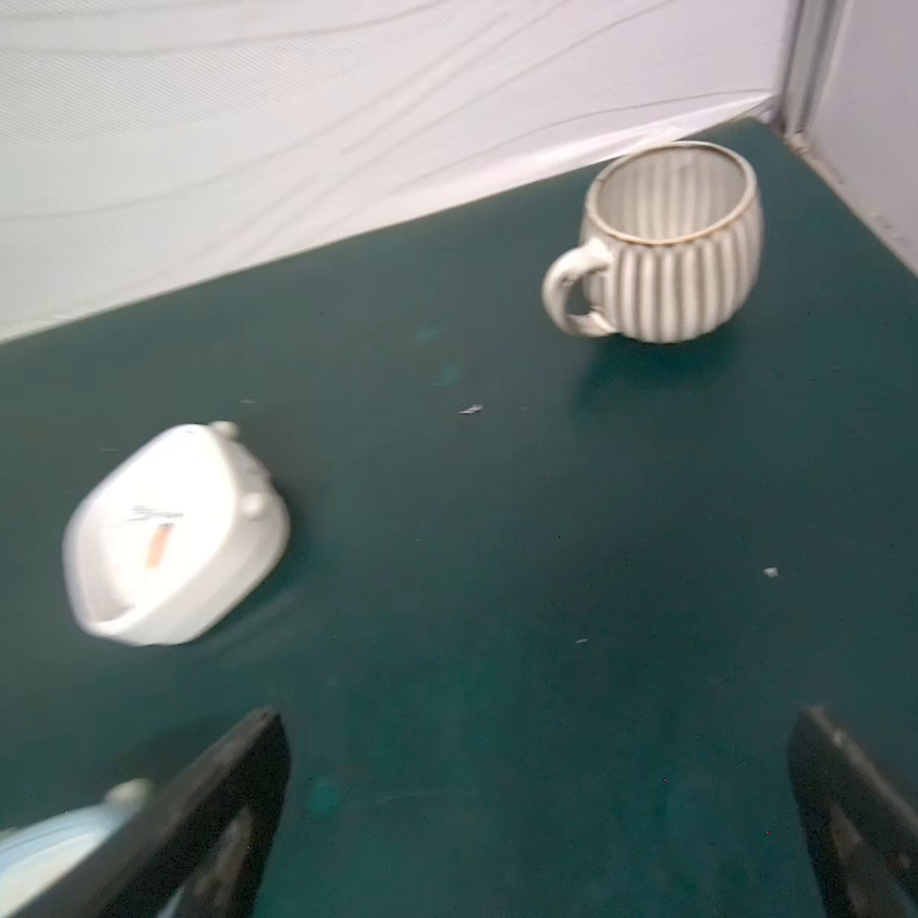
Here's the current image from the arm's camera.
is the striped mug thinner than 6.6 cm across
no

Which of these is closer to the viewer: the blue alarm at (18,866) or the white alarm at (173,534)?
blue alarm

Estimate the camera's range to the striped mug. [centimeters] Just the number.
27.4

